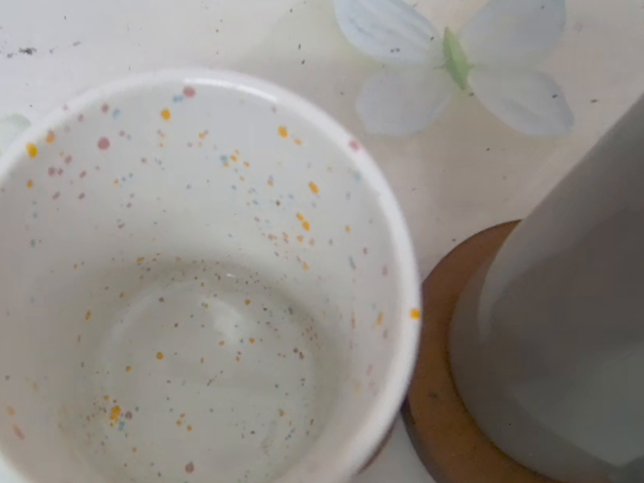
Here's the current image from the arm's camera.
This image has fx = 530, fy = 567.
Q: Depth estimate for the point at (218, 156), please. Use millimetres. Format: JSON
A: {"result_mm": 131}
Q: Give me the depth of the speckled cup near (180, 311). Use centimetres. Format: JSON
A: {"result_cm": 18.1}
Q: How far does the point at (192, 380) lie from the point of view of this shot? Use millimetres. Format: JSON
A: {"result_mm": 173}
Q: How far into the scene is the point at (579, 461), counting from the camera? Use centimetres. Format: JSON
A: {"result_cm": 15.9}
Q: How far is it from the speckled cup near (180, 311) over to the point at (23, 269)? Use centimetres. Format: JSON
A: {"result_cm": 7.6}
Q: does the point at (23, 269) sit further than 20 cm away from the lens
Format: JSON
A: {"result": false}
